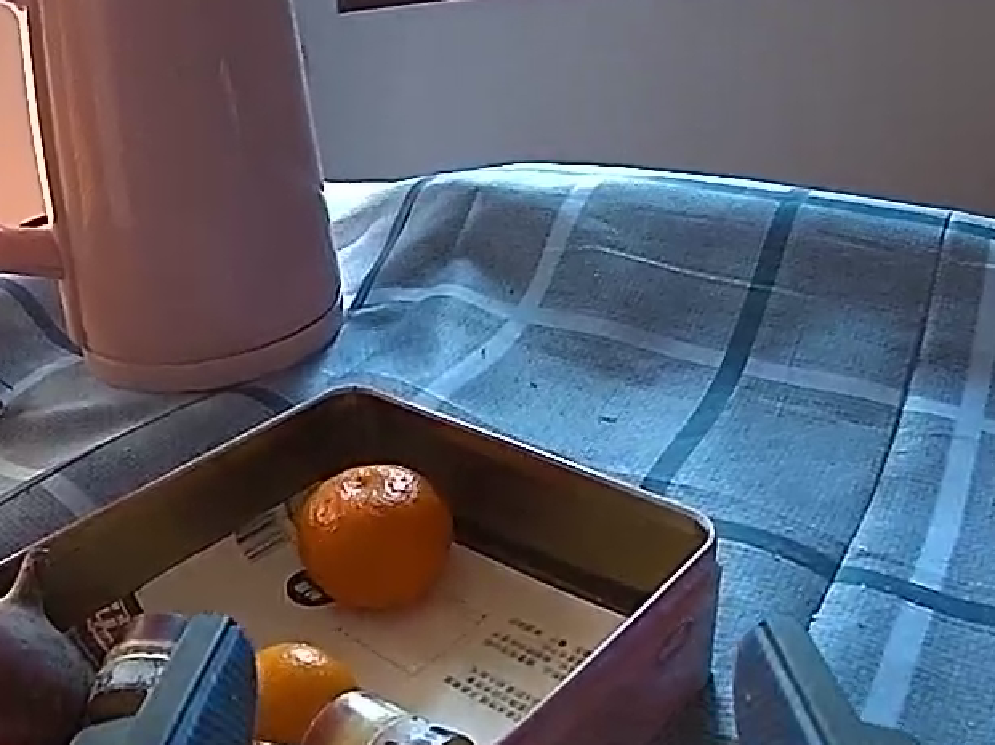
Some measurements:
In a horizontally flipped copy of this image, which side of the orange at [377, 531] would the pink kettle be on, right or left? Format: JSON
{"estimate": "right"}
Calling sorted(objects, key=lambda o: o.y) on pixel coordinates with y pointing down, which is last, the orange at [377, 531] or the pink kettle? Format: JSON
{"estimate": "the orange"}
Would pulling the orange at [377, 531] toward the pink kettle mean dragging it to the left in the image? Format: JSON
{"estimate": "yes"}
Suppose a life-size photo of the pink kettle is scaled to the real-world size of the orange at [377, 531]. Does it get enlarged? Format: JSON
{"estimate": "no"}
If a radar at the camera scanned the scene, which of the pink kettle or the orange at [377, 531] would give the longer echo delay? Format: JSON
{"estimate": "the pink kettle"}
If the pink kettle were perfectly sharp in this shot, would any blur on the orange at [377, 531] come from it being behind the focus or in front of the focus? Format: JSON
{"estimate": "in front of the focus"}
